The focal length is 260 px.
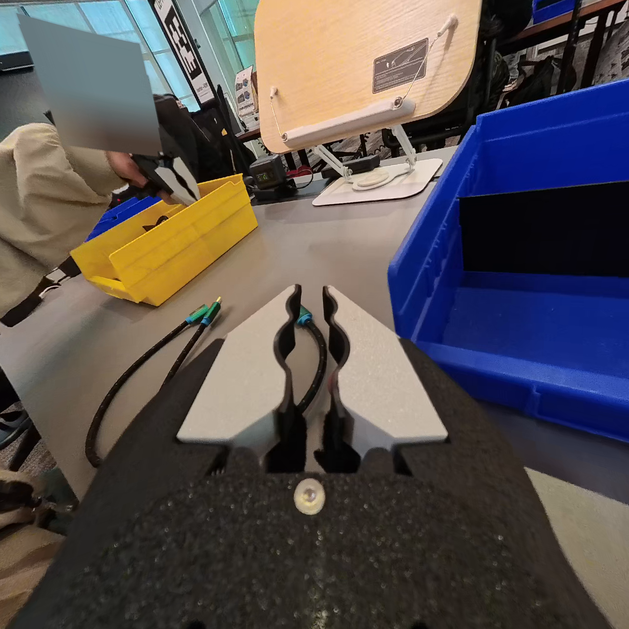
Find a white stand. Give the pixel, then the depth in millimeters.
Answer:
[357,67], 371 millimeters

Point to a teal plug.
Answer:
(305, 314)

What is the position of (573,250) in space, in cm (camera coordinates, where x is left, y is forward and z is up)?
(-19.9, 20.3, 4.9)

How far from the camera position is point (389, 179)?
501mm

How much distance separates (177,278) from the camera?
1.467 feet

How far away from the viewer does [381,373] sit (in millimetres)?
81

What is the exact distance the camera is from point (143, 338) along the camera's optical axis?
37.4cm

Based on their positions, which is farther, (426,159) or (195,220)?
(426,159)

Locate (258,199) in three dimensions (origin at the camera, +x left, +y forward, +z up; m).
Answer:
(0.153, 0.717, 0.312)

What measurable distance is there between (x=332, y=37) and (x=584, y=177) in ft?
1.238

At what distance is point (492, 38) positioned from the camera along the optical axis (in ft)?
4.097

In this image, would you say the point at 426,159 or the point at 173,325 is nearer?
the point at 173,325

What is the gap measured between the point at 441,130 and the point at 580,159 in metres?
1.574

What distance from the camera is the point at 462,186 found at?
233 mm

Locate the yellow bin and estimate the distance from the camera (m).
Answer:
[177,252], 0.434 m

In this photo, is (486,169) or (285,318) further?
(486,169)

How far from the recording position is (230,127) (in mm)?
1033

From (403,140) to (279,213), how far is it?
27.7cm

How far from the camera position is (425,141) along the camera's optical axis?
5.048ft

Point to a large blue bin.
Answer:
(443, 357)

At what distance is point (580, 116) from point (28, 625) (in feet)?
1.390
